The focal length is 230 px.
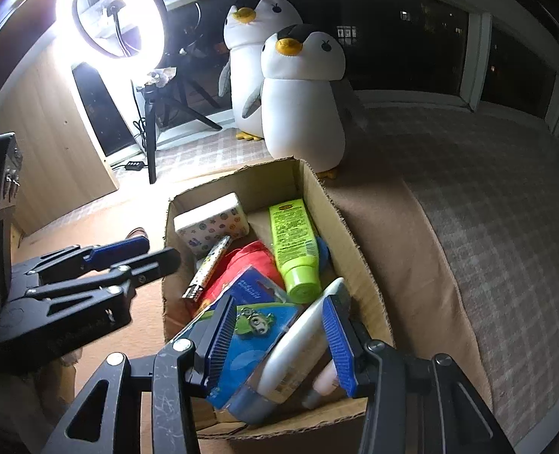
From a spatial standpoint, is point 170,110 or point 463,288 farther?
point 170,110

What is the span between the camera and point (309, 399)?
0.532ft

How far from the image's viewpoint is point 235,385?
0.431 feet

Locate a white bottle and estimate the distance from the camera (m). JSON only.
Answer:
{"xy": [304, 341], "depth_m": 0.159}

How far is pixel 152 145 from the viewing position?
38.7 cm

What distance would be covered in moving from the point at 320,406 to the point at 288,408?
1.15 inches

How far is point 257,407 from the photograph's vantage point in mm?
137

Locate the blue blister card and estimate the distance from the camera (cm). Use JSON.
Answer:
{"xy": [255, 326], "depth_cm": 16.3}

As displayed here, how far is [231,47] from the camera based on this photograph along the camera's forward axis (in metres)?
0.311

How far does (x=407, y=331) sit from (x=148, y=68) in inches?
19.81

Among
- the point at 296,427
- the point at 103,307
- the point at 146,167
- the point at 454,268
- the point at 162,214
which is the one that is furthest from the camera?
the point at 146,167

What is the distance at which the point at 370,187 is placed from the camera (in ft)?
1.012

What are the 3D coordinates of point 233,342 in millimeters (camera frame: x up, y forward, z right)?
(-82, 150, -33)

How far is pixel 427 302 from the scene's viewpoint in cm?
20.3

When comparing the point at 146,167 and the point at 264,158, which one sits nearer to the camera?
the point at 264,158

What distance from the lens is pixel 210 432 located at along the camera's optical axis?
11.9 cm

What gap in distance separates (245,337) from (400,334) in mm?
150

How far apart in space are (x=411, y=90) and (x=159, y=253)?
2.180 ft

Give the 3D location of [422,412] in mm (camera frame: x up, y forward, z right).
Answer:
(-63, 50, 50)
